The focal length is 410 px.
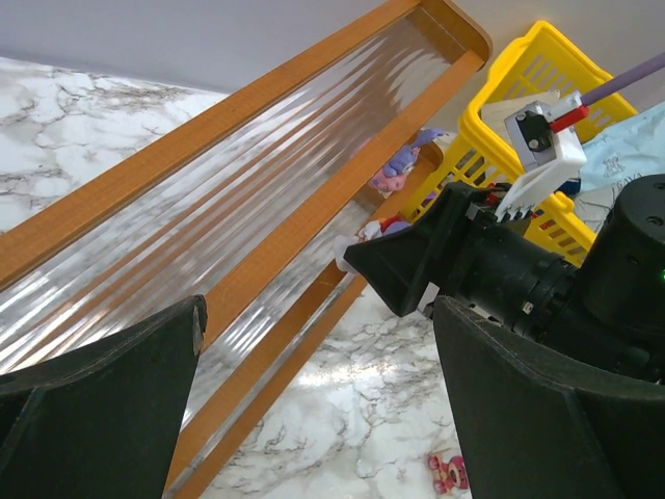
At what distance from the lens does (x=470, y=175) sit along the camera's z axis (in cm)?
50.7

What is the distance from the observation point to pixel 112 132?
0.538 metres

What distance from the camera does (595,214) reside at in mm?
483

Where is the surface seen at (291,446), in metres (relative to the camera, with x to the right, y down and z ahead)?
(-0.051, 0.223, 0.470)

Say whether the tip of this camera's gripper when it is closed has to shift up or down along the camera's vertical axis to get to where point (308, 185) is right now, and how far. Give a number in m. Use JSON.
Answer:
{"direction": "up", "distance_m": 0.065}

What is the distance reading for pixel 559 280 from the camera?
23.9 centimetres

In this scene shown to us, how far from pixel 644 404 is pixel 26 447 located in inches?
3.52

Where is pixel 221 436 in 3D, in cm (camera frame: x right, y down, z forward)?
(-12.1, 19.4, 43.2)

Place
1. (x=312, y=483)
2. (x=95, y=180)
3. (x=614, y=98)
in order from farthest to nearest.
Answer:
(x=614, y=98) → (x=312, y=483) → (x=95, y=180)

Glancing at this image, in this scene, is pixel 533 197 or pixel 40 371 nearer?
pixel 40 371

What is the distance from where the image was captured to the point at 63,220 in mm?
200

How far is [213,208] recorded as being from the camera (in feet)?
0.802

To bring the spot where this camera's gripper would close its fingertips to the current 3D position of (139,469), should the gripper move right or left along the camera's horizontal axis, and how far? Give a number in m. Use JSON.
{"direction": "left", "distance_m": 0.043}

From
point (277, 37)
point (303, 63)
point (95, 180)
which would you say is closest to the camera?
point (95, 180)

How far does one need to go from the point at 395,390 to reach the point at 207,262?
1.293 ft

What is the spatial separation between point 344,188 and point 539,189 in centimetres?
12.2

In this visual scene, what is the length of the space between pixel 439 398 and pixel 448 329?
1.577 feet

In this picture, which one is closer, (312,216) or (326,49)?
(312,216)

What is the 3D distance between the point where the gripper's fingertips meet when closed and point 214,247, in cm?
10.8

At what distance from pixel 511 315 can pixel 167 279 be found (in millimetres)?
204

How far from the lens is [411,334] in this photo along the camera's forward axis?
590mm

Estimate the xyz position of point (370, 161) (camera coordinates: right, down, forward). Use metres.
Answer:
(0.025, -0.066, 0.288)

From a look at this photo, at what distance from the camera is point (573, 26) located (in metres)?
0.617

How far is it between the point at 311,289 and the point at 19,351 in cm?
23.6

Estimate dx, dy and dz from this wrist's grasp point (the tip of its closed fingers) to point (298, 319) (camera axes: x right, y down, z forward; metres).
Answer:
(-0.027, 0.040, 0.218)

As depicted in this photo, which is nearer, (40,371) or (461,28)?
(40,371)

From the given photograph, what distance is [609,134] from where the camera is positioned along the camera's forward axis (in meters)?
0.580
